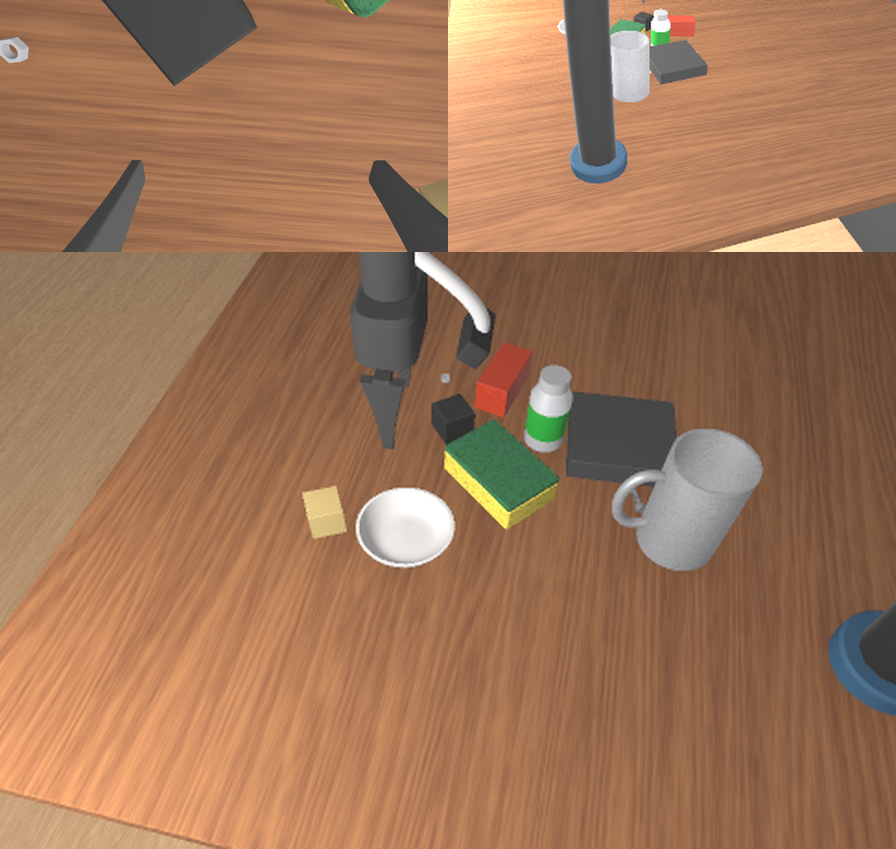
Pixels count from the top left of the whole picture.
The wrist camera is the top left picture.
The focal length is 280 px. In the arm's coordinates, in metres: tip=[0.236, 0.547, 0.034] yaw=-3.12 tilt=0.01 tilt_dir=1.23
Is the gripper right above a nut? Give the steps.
Nut: pixel (9, 54)
Going straight down, the gripper lands at: (250, 122)
Error right in the image ≈ -0.107 m
Error up in the image ≈ 0.034 m
Image right, in the arm's axes = (cos(yaw), sin(yaw)) = (cos(-3.12), sin(-3.12)) = (-1.000, -0.022)
Image up, in the arm's axes = (-sin(yaw), cos(yaw)) = (0.022, -1.000)
Move = error right × image right + error up × image up = -0.107 × (-1.000, -0.022) + 0.034 × (0.022, -1.000) = (0.108, -0.032) m
Goal = tip + move = (0.236, 0.547) + (0.108, -0.032) = (0.344, 0.515) m
Length of the move = √(0.108² + (-0.032)²) = 0.113 m
Lined up (within 0.02 m)? 0.113 ≥ 0.02, so no
